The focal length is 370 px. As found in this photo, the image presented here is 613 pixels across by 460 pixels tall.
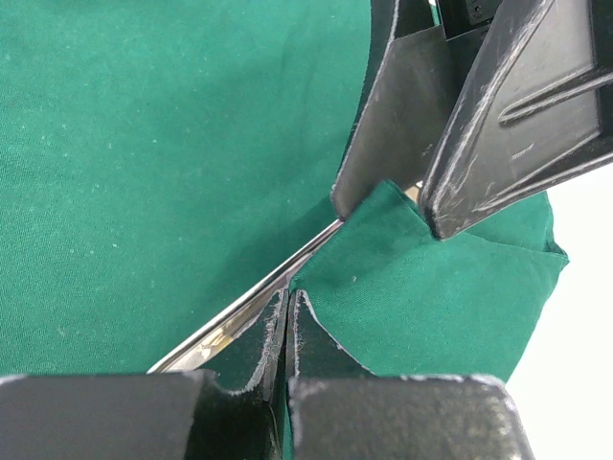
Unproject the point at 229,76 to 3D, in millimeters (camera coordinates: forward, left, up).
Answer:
(278, 62, 117)

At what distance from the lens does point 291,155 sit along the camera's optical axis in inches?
11.10

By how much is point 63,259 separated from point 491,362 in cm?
25.2

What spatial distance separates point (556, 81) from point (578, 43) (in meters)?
0.014

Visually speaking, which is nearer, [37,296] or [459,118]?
[459,118]

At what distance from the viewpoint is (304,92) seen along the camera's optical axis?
0.992 ft

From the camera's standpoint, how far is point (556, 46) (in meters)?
0.104

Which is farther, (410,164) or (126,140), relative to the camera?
(126,140)

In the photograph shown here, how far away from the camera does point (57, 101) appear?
0.224 meters

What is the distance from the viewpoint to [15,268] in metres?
0.194

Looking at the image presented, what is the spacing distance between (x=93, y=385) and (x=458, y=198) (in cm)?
8.9

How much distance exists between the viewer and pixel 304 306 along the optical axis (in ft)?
0.396

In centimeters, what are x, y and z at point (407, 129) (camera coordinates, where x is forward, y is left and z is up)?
(14.9, -3.8, 4.1)

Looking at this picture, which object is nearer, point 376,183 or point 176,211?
point 376,183

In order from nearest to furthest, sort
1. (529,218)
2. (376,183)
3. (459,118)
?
1. (459,118)
2. (376,183)
3. (529,218)

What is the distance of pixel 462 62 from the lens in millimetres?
157

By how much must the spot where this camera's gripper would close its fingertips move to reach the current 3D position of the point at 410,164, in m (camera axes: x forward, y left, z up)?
(0.004, -0.048, 0.052)

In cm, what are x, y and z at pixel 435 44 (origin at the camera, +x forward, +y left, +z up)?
(15.2, -5.0, 7.7)

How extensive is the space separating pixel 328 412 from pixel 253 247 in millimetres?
223

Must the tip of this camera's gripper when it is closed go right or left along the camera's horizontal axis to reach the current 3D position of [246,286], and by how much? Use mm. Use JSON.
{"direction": "left", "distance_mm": 35}

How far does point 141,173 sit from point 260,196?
3.05 inches

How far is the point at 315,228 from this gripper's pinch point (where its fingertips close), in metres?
0.129

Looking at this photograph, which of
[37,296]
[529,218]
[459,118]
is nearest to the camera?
[459,118]

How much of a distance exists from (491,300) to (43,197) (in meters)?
0.271

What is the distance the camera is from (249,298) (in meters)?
0.239

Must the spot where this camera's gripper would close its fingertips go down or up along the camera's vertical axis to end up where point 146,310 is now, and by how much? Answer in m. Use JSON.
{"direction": "down", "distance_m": 0.020}

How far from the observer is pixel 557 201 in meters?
0.413
